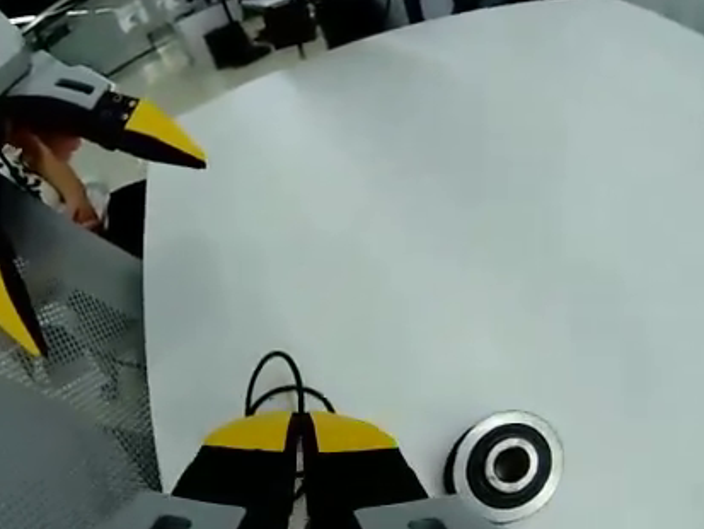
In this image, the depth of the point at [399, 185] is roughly 235 mm.
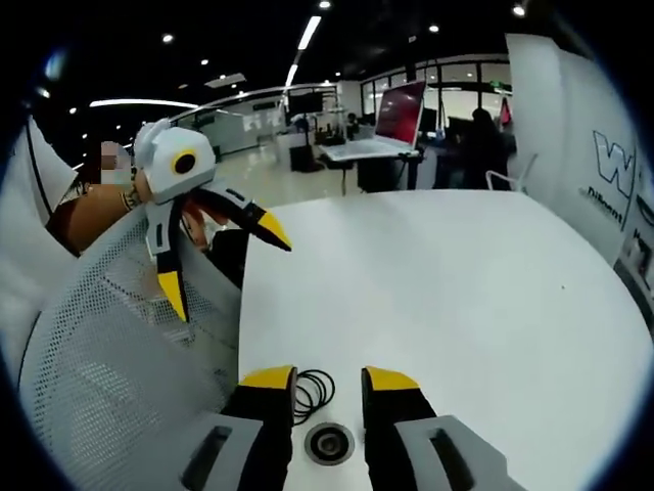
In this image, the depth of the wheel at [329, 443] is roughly 132 mm.
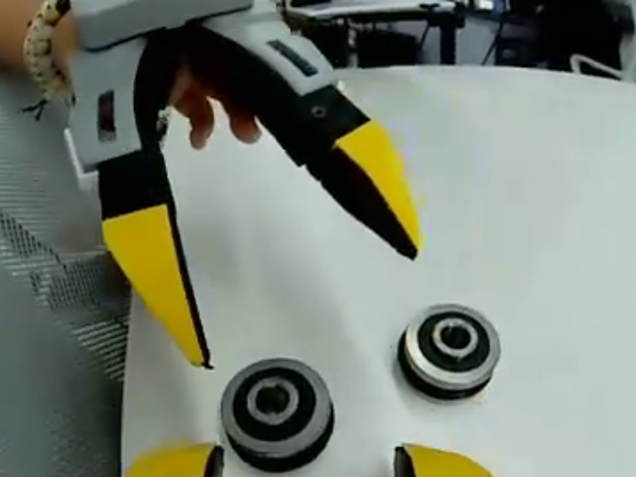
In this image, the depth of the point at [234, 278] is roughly 207 mm.
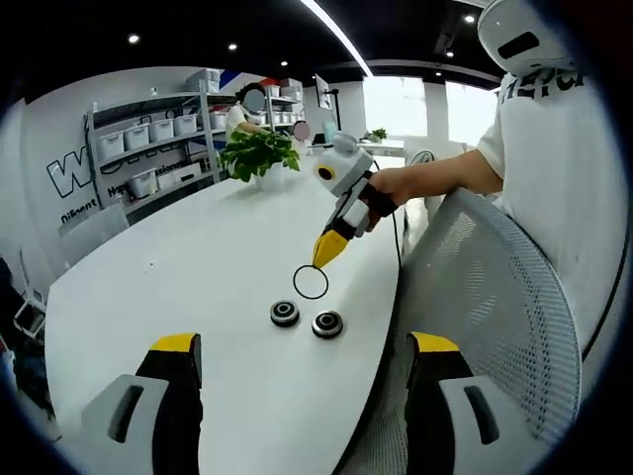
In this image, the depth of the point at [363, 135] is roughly 4943 mm.
